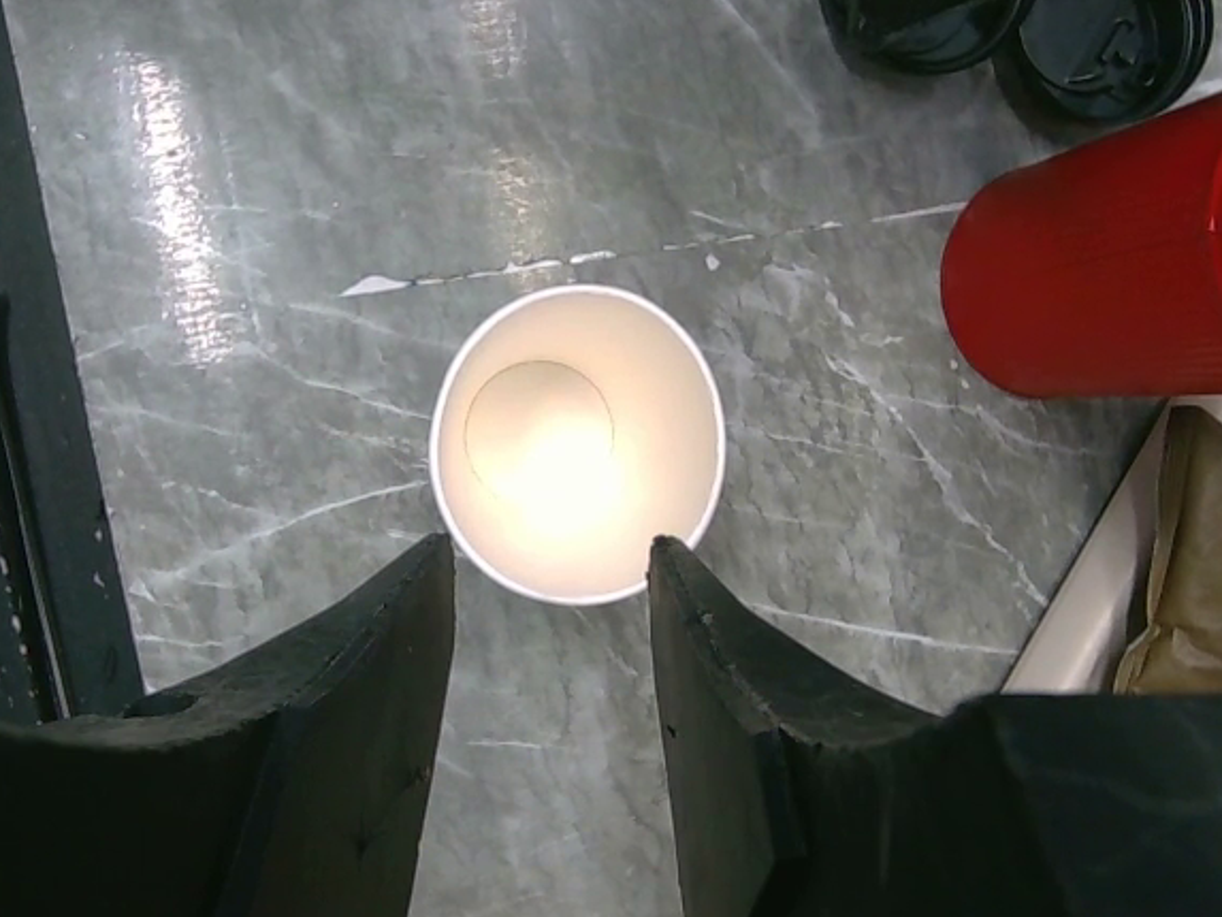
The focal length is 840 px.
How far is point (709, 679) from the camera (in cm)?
8.6
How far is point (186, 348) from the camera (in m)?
0.32
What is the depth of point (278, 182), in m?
0.33
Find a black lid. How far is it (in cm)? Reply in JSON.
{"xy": [1103, 52], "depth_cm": 36.3}
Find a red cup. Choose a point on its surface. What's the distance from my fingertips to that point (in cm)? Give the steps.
Where the fingertips would meet: pixel (551, 556), depth ≈ 14.9 cm
Red cup: pixel (1092, 280), depth ≈ 29.3 cm
Forward = object depth − fingertip depth = 29.3 − 14.9 = 14.4 cm
Right of the fingertips ≈ 18.6 cm
Down from the fingertips ≈ -7.9 cm
Distance = √(forward² + right² + down²) = √(14.4² + 18.6² + (-7.9)²) = 24.8 cm
